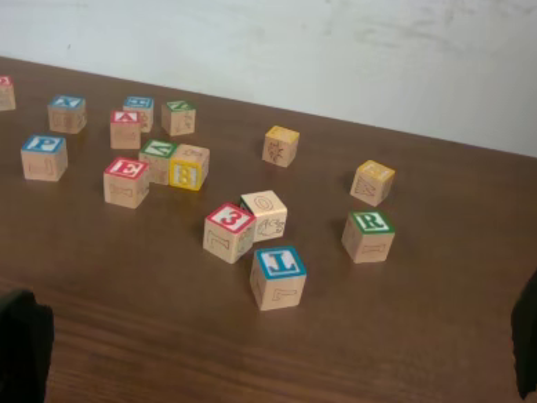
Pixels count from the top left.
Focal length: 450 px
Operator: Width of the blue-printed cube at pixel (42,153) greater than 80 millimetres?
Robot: no
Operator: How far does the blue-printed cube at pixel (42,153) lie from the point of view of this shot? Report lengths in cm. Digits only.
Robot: 39.6
